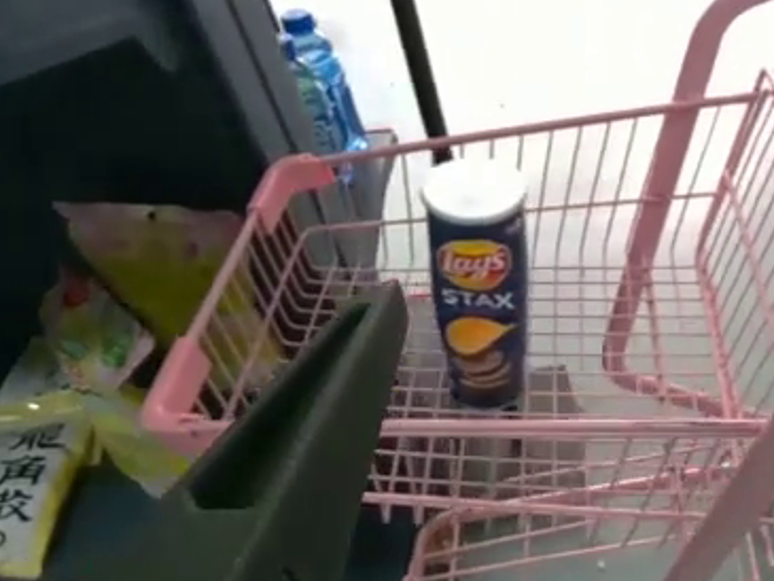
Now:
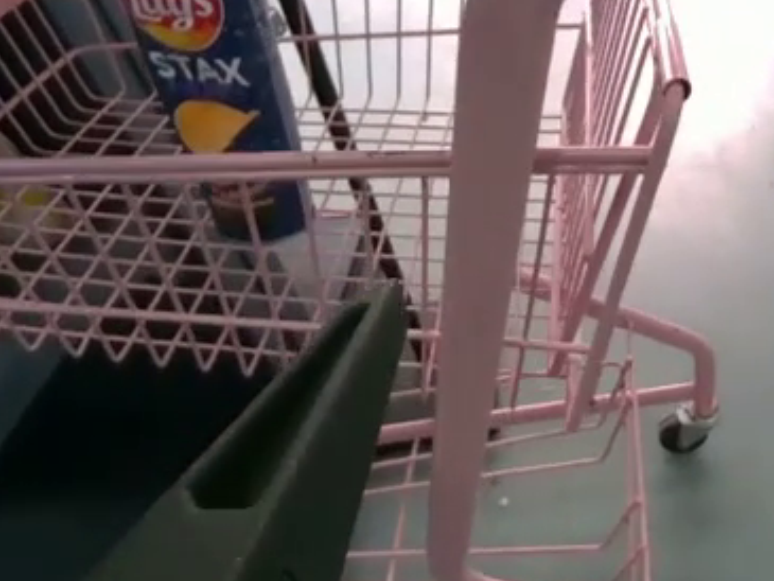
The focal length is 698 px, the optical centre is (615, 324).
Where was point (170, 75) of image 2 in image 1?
[453, 302]
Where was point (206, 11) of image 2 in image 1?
[498, 266]
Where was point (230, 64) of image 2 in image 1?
[504, 296]
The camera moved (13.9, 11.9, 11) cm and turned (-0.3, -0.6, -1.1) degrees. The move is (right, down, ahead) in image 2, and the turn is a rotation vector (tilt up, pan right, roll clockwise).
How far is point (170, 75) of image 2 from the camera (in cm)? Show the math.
In image 1: (453, 302)
Lens distortion: small
Without the rotation = (453, 302) rotated by (0.3, 0.6, 1.1) degrees = (461, 295)
Shift in x = 461 − 170 = 291 px
Pixels from centre = 461 − 615 = -154 px
Depth = (focal length × move right − pixels from centre × move ahead) / shift = (698 × 13.9 − (-154) × 11) / 291 = (9702.2 − (-1694)) / 291 = 11396.2 / 291 = 39.2 cm
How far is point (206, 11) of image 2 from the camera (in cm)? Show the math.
In image 1: (498, 266)
Lens distortion: small
Without the rotation = (498, 266) rotated by (0.3, 0.6, 1.1) degrees = (507, 260)
Shift in x = 507 − 206 = 301 px
Pixels from centre = 507 − 615 = -108 px
Depth = (focal length × move right − pixels from centre × move ahead) / shift = (698 × 13.9 − (-108) × 11) / 301 = (9702.2 − (-1188)) / 301 = 10890.2 / 301 = 36.2 cm
